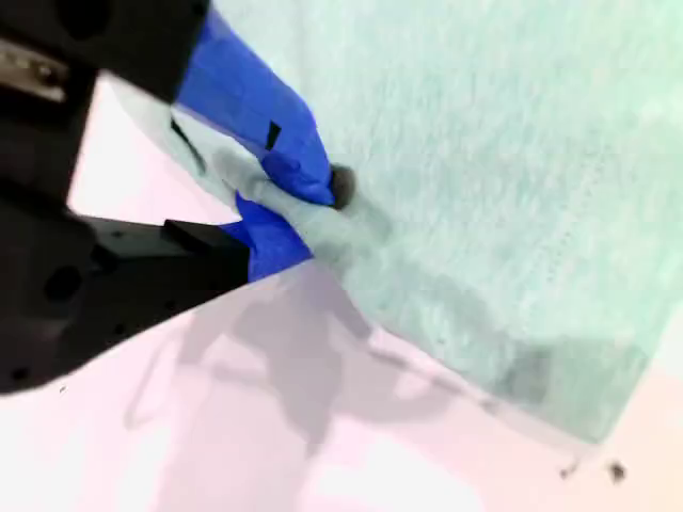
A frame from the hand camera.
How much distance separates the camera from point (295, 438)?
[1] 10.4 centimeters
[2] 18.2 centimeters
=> [1] 10.4 centimeters
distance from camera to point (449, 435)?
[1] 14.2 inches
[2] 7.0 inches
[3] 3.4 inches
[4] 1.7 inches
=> [3] 3.4 inches
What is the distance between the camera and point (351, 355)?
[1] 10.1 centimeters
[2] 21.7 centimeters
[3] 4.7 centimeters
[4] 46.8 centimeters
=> [1] 10.1 centimeters
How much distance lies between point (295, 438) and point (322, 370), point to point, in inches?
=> 0.7 inches.
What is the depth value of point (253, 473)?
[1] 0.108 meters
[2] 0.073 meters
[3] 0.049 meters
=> [1] 0.108 meters
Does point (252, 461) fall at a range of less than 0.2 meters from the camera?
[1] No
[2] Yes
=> [2] Yes
